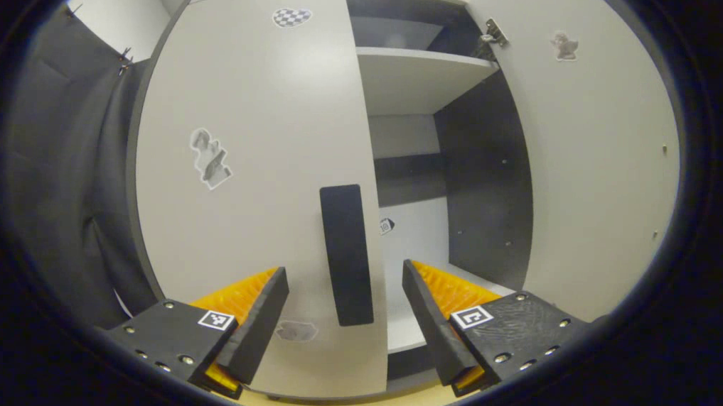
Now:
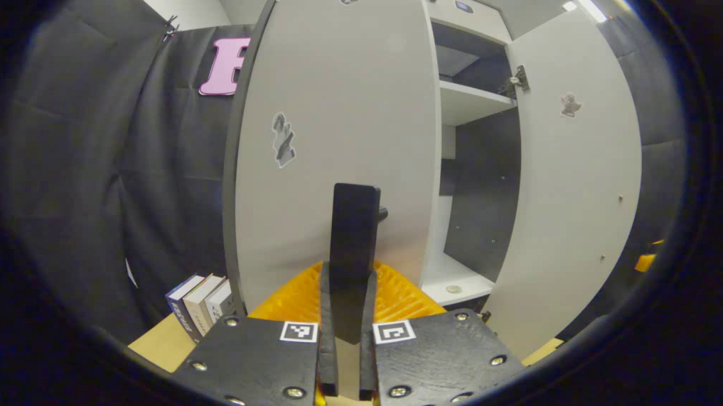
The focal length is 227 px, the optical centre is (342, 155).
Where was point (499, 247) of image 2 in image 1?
[519, 250]
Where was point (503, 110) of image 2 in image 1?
[485, 78]
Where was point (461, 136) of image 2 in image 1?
[441, 124]
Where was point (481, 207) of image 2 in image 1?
[485, 203]
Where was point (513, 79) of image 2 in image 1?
[485, 36]
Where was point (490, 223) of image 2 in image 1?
[500, 221]
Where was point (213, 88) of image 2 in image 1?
hidden
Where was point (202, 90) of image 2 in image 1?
hidden
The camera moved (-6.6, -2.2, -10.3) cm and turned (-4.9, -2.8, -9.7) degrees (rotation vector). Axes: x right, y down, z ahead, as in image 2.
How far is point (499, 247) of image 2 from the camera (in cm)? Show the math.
Match in image 1: (519, 250)
Lens distortion: too large to triangulate
Depth by eye ≈ 37.3 cm
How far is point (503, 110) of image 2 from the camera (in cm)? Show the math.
Match in image 1: (485, 78)
Lens distortion: too large to triangulate
Depth by eye ≈ 41.3 cm
